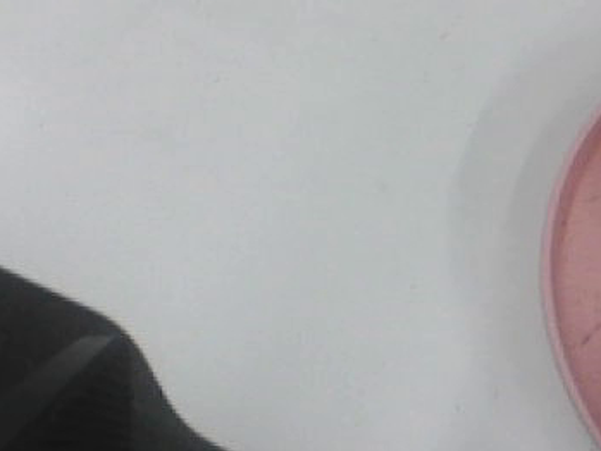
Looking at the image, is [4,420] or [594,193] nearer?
[4,420]

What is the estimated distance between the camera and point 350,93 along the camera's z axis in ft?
1.215

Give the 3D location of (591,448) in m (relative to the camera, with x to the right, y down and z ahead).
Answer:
(0.111, 0.085, 0.326)

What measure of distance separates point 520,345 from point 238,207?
128mm

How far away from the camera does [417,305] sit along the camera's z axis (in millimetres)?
345

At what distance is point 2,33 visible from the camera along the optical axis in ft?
1.265

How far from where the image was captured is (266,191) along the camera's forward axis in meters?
0.361

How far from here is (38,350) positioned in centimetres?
35.3

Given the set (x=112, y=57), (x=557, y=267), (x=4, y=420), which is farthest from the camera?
(x=112, y=57)

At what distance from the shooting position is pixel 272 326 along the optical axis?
1.137 feet

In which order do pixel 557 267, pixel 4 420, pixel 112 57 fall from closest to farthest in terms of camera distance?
1. pixel 4 420
2. pixel 557 267
3. pixel 112 57

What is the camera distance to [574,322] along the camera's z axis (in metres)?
0.334

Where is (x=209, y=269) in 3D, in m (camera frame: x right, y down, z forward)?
(-0.037, 0.018, 0.354)

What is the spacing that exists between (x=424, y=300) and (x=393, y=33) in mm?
120

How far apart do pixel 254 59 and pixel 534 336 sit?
0.551 feet

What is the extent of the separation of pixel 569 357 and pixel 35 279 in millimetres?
214

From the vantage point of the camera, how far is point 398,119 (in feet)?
1.201

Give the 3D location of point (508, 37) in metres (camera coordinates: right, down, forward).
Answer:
(0.093, -0.084, 0.373)

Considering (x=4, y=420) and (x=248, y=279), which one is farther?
(x=248, y=279)

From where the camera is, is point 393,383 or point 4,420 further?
point 393,383

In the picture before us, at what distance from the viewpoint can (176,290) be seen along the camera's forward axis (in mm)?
353

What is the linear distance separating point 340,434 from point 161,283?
0.306 feet

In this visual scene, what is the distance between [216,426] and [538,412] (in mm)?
124
